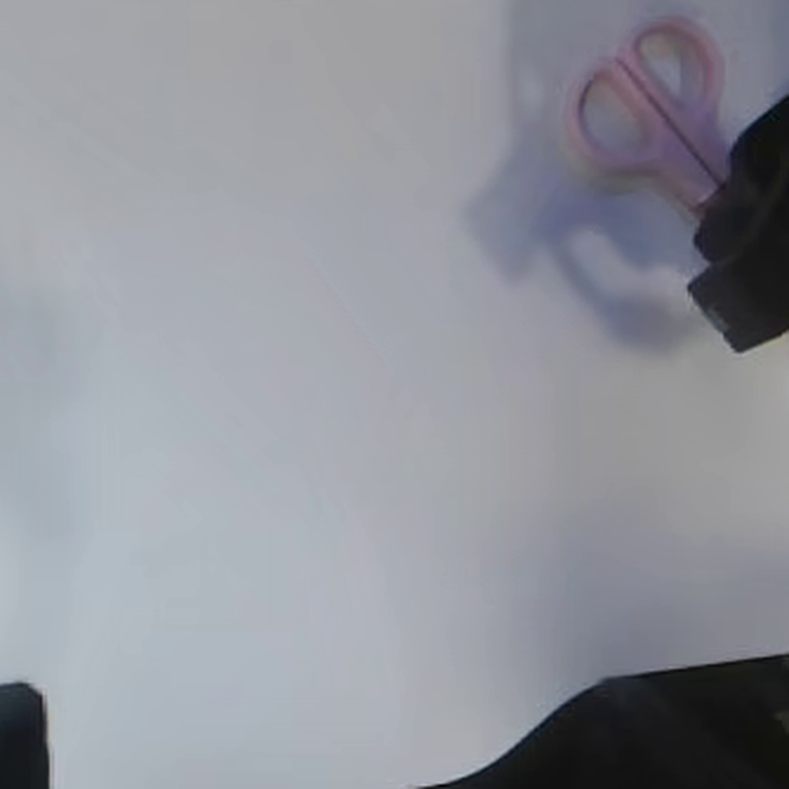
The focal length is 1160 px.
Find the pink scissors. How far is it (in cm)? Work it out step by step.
Location: (677, 151)
Edges: (622, 177), (712, 42)
Span in pixels = sqrt((712 - 622)^2 + (177 - 42)^2) = 162 px
Real span ≈ 5.1 cm
Distance = focal length * real span / span in pixels = 1160 * 5.1 / 162 = 36.5 cm
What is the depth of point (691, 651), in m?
0.362
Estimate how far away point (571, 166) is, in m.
0.359
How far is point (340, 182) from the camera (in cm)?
35.2
